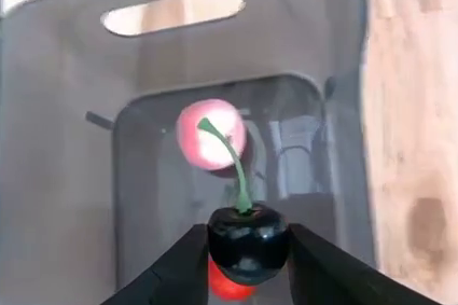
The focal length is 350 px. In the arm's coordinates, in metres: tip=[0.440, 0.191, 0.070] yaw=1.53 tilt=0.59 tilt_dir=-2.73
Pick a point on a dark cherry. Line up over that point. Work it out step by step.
Dark cherry: pixel (246, 240)
Where the gripper would land: (252, 238)
Error right in the picture ≈ 0.001 m
Error up in the picture ≈ -0.001 m
Picture right, in the arm's axes = (cos(yaw), sin(yaw)) = (cos(1.53), sin(1.53)) = (0.041, 0.999)
Picture up, in the arm's axes = (-sin(yaw), cos(yaw)) = (-0.999, 0.041)
Move = error right × picture right + error up × picture up = 0.001 × (0.041, 0.999) + (-0.001) × (-0.999, 0.041) = (0.001, 0.001) m
Goal = tip + move = (0.440, 0.191) + (0.001, 0.001) = (0.441, 0.192) m
Length of the move = √(0.001² + 0.001²) = 0.001 m
Lined up before the move (within 0.02 m)? 0.001 < 0.02, so yes
